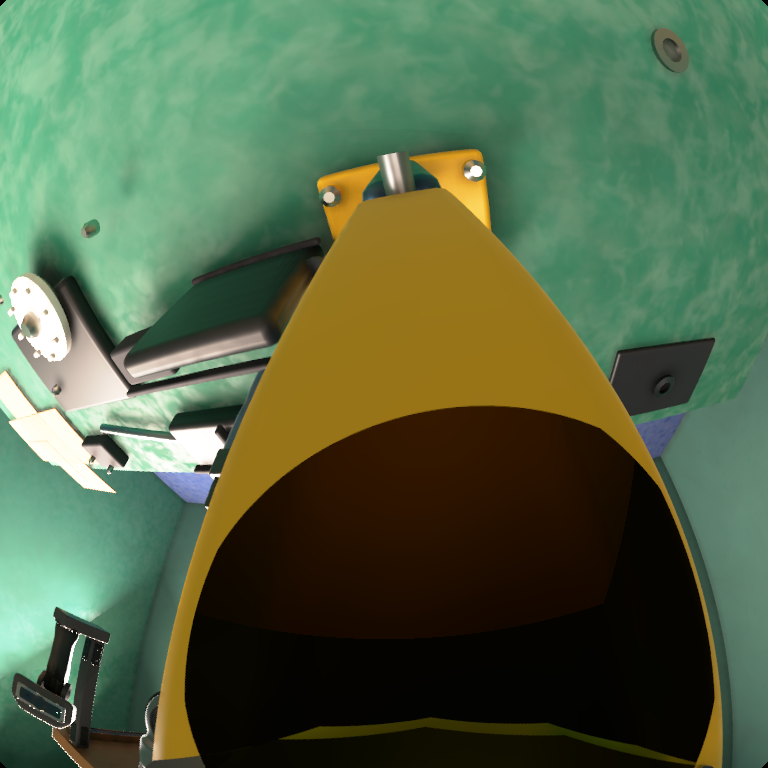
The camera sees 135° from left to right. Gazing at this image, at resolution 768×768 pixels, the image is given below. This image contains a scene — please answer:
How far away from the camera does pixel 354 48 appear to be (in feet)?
0.455

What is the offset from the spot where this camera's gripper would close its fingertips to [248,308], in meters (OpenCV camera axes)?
(-0.082, -0.017, 0.005)

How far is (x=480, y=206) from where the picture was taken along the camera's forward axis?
202 millimetres

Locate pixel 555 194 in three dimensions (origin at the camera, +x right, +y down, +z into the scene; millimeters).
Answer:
(137, -151, 204)

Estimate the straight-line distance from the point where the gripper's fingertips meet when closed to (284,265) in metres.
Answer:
0.110

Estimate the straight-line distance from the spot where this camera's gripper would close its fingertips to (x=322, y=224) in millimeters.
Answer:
142

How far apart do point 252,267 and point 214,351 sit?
0.101 metres

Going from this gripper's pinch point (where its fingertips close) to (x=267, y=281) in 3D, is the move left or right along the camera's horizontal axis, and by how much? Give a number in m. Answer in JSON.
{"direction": "left", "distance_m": 0.083}

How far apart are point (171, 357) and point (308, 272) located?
10.5 centimetres

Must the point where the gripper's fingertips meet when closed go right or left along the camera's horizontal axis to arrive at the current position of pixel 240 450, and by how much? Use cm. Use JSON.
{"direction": "left", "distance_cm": 1.9}

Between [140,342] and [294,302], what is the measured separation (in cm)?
11.8

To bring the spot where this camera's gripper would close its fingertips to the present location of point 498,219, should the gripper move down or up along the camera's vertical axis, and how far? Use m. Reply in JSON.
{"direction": "up", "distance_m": 0.107}

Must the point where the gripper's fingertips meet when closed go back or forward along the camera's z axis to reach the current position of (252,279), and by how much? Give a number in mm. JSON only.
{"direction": "forward", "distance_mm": 46}

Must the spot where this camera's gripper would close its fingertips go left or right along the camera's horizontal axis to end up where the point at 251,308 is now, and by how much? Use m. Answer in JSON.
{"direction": "left", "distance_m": 0.080}

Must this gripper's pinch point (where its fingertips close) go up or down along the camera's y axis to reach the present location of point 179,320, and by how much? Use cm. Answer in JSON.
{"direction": "up", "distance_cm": 1.9}

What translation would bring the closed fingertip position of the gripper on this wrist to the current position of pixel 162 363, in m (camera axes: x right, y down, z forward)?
(-0.145, 0.011, 0.011)

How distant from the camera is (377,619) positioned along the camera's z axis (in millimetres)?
25

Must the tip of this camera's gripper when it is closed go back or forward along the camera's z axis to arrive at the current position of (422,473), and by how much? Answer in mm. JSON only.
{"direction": "back", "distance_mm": 119}

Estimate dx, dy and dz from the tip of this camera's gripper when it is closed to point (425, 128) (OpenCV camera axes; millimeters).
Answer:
(21, -159, 25)

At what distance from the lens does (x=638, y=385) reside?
32.0 cm
